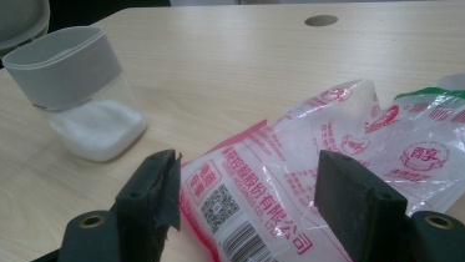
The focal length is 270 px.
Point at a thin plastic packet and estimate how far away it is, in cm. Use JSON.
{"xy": [417, 140], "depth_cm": 14.8}
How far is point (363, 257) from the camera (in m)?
0.071
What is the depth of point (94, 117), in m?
0.238
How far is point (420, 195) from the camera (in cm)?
12.0
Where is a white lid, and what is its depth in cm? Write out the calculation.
Pixel: (61, 67)
Edge pixels: (22, 89), (110, 45)
Size in pixels = sqrt((110 - 22)^2 + (89 - 45)^2) = 98 px
Physical size: about 7.8 cm
Distance from the camera = focal length * physical size / size in pixels = 270 * 7.8 / 98 = 21.5 cm
